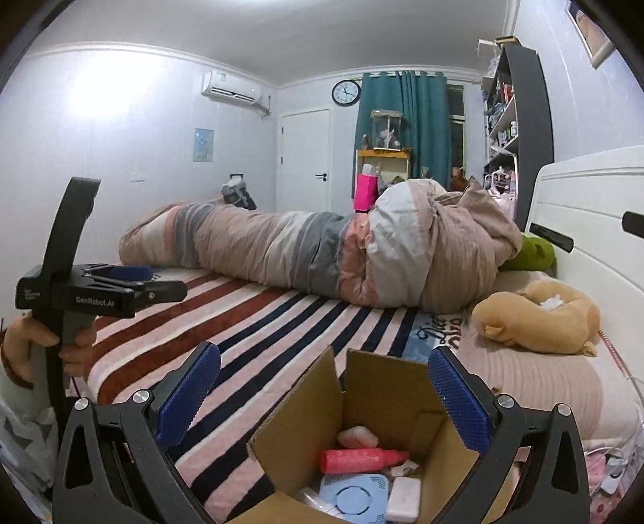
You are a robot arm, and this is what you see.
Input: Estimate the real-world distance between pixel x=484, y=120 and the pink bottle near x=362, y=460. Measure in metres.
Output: Around 3.169 m
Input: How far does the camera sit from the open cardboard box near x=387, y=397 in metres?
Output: Around 0.250 m
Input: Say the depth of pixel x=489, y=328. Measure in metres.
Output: Around 0.386 m
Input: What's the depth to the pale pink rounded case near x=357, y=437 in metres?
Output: Around 0.264 m
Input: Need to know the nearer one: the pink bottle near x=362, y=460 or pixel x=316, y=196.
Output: The pink bottle near x=362, y=460
